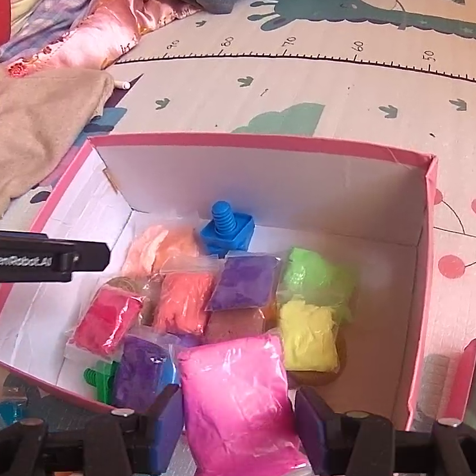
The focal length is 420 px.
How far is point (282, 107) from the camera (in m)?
0.45
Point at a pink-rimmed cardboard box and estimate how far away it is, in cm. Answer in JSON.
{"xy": [355, 203], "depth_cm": 30.4}
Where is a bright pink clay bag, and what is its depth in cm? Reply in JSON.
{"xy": [240, 421], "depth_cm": 13.2}
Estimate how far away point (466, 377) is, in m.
0.25
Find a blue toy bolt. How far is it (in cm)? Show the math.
Location: (230, 230)
Edges: (216, 255), (236, 212)
Span in pixels = sqrt((236 - 216)^2 + (255 - 212)^2) = 47 px
Real span: about 3.9 cm
Distance from the camera = focal length * real span / span in pixels = 420 * 3.9 / 47 = 34.9 cm
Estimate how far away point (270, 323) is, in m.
0.29
